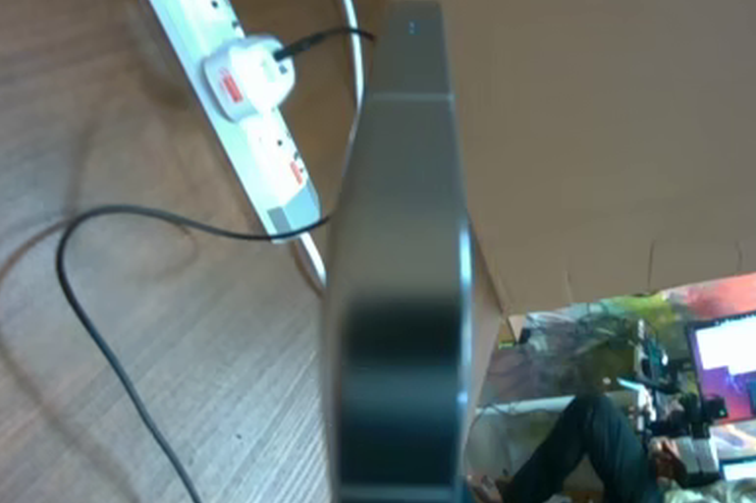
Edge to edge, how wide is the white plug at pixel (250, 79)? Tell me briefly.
The white plug at pixel (250, 79) is roughly 5.8 centimeters across.

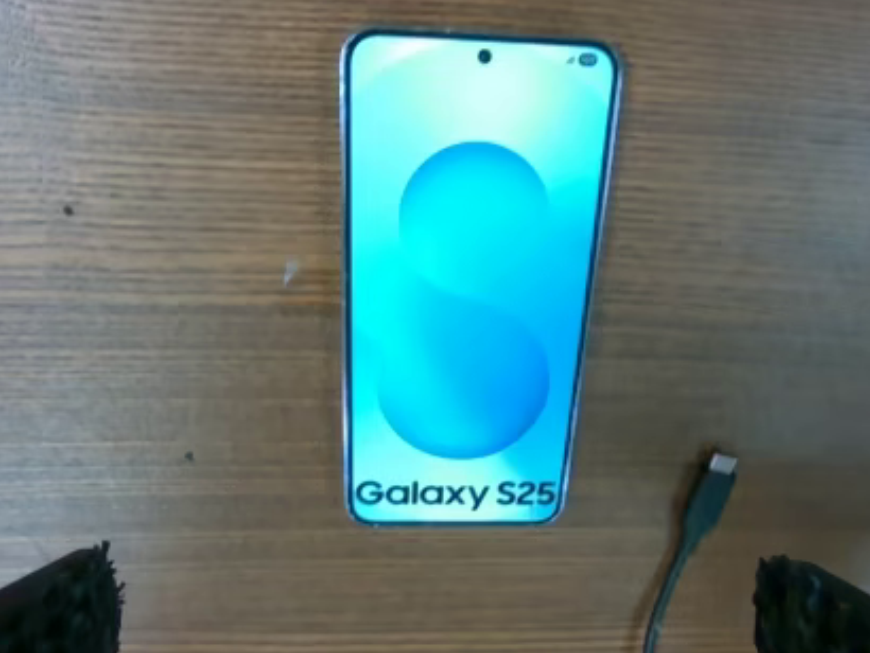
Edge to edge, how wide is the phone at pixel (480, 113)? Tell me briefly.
The phone at pixel (480, 113) is roughly 7.0 centimeters across.

